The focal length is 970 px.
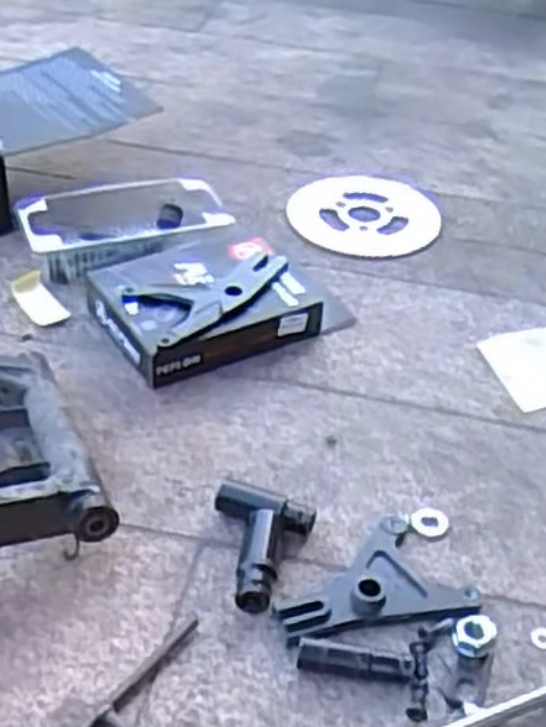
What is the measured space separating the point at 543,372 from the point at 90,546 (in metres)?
0.442

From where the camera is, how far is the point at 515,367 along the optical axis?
888 millimetres

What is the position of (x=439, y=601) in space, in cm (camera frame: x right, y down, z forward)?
(12.1, 17.2, 68.3)

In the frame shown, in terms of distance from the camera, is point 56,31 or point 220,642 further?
point 56,31

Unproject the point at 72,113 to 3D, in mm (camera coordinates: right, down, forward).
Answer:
(-211, -263, 1050)

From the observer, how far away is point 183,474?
77.0cm

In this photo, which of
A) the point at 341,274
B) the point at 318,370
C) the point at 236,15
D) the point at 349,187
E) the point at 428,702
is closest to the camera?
the point at 428,702

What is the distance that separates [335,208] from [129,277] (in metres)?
0.287

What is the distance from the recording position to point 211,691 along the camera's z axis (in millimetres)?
620

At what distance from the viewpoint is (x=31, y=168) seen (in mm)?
1106

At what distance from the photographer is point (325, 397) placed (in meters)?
0.851

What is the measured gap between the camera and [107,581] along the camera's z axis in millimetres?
686

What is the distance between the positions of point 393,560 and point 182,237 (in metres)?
0.409

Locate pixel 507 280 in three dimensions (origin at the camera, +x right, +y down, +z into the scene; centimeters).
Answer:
(24.8, -8.7, 101.5)

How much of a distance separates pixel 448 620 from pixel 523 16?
122.7 centimetres

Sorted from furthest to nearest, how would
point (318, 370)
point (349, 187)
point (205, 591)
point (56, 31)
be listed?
point (56, 31), point (349, 187), point (318, 370), point (205, 591)

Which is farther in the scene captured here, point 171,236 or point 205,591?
point 171,236

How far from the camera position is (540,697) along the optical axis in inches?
24.16

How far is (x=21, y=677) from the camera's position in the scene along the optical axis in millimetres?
624

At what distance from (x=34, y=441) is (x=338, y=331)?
1.002 feet

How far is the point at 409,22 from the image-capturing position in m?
1.564

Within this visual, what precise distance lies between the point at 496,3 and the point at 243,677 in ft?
4.412
